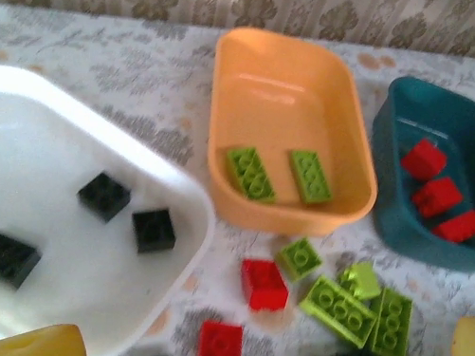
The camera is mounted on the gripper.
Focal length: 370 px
[request] If a bug swapped left and right in a detector, which object would it wrongly call the left one, the small red lego near (264, 287) or the square black brick near (7, 258)?
[reply] the small red lego
[request] If a person looks straight into the lens, is the small red lego near (264, 287) on their left side relative to the square black brick near (7, 258)?
[reply] yes
[request] When sorting by increasing size, is it an error if the square black brick near (7, 258) comes later than the orange tray near (285, 95)?
[reply] yes
